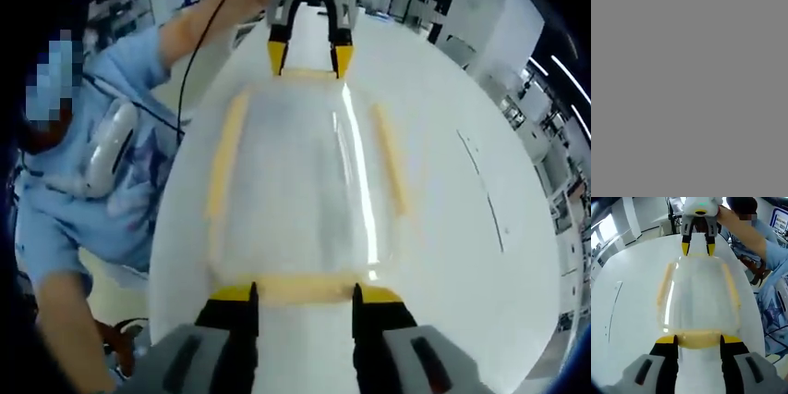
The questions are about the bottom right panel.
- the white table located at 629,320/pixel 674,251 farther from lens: pixel 674,251
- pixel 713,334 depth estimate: 0.10 meters
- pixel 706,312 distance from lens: 0.22 meters
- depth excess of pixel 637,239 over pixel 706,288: 2.41 meters
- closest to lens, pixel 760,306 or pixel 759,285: pixel 760,306
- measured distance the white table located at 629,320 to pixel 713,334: 0.28 meters
